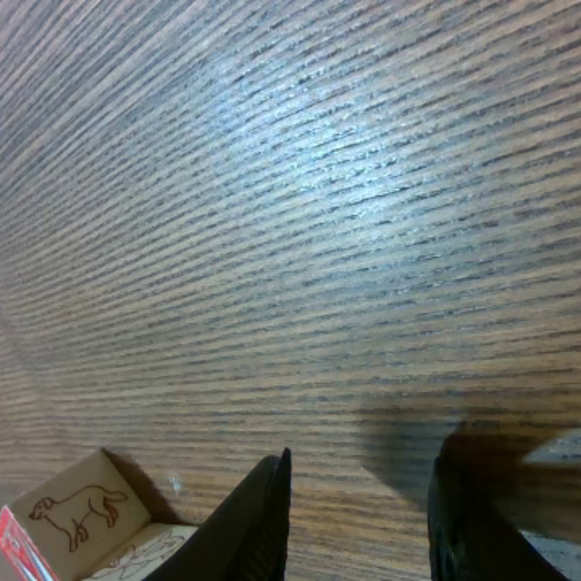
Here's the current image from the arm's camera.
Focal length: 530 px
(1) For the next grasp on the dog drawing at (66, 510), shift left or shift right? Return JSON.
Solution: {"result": "left"}
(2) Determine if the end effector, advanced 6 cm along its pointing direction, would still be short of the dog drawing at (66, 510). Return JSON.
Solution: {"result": false}
